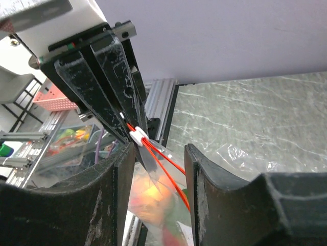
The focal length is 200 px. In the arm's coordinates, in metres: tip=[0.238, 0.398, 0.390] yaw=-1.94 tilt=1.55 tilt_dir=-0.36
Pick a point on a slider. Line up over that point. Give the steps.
Slider: at (137, 136)
Going straight down, the gripper lands at: (219, 232)
Offset right in the image ≈ -0.027 m
Offset up in the image ≈ 0.019 m
Image right, in the arm's axes = (cos(yaw), sin(yaw)) = (cos(-1.94), sin(-1.94)) = (-0.361, -0.933)
Image up, in the arm's axes = (-sin(yaw), cos(yaw)) = (0.933, -0.361)
Move = offset right · image right + offset up · image up = -0.027 · (-0.361, -0.933) + 0.019 · (0.933, -0.361) = (0.027, 0.018) m
New position = tip + move = (0.238, 0.398) + (0.027, 0.018) = (0.265, 0.416) m
Length of the move = √(0.027² + 0.018²) = 0.032 m
Lined up before the move (within 0.02 m)? 0.032 ≥ 0.02, so no
